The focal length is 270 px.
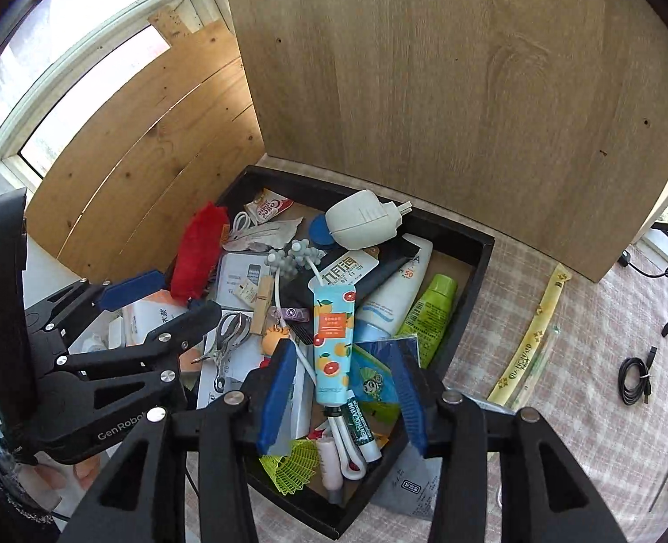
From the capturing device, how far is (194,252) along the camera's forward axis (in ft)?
0.874

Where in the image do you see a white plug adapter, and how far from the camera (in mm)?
[362, 221], 244 mm

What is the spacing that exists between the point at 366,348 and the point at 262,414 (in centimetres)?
16.2

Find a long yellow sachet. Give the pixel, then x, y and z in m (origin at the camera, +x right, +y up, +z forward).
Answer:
(531, 339), at (0.200, -0.069, 0.217)

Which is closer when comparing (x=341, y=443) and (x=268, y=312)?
(x=341, y=443)

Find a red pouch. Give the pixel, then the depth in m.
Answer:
[194,250], 0.266 m

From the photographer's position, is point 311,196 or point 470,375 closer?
point 470,375

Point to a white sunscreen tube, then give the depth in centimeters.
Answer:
(397,285), 25.8 centimeters

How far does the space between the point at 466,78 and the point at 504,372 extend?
0.286 m

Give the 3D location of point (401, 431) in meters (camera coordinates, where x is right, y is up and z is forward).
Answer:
(0.054, -0.129, 0.188)

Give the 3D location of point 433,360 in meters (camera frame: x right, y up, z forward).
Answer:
(0.091, -0.081, 0.227)

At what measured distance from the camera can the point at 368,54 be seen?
21.7 centimetres

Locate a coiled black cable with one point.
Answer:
(636, 376)

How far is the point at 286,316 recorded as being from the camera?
25.0cm

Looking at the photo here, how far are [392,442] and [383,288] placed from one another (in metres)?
0.144

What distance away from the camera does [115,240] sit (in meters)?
0.305

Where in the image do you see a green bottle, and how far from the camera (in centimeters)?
[430, 316], 24.5 centimeters

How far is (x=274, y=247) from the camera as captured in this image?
0.989 feet

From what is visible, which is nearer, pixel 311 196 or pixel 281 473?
pixel 281 473

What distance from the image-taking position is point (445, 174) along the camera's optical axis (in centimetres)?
28.0

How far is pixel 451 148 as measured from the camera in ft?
0.820

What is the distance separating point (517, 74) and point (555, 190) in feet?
0.403

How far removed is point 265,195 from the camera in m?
0.389
